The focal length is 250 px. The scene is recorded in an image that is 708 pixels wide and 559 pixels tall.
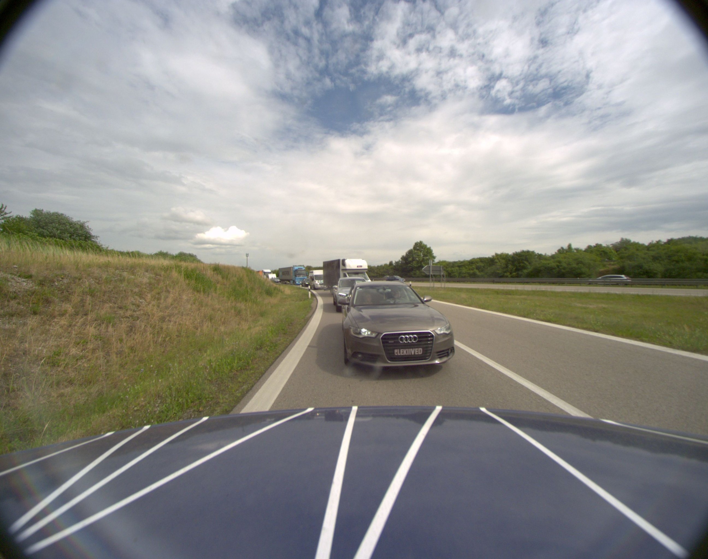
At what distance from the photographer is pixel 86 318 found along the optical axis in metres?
6.16

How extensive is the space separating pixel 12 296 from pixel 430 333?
8.95 meters

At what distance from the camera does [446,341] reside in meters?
3.92

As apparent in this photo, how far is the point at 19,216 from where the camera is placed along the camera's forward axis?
38.9m

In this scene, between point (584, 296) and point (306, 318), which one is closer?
point (306, 318)

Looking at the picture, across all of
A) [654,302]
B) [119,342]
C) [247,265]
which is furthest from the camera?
[247,265]

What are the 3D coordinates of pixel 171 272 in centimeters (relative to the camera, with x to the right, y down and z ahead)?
(-893, -47, 1211)

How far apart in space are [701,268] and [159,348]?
5941cm

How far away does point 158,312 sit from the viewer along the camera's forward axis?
8.26m

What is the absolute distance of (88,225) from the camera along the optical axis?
168 feet

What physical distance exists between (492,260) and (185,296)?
6535 cm

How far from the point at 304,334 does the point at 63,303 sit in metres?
5.97

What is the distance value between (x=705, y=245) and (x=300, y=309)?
61.1m

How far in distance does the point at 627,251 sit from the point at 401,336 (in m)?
62.1

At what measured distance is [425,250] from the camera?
248 ft

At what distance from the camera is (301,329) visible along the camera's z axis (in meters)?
8.68

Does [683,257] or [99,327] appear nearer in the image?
[99,327]

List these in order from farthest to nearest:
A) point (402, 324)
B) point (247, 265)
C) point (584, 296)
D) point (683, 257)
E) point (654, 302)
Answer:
point (683, 257)
point (247, 265)
point (584, 296)
point (654, 302)
point (402, 324)

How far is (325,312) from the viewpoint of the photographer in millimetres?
12310

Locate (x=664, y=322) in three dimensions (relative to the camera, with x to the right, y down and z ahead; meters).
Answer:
(13.07, 1.71, 10.52)

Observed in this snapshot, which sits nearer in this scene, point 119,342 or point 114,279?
point 119,342

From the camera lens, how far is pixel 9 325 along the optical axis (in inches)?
193

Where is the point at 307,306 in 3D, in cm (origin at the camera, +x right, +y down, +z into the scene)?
(-276, 142, 1427)
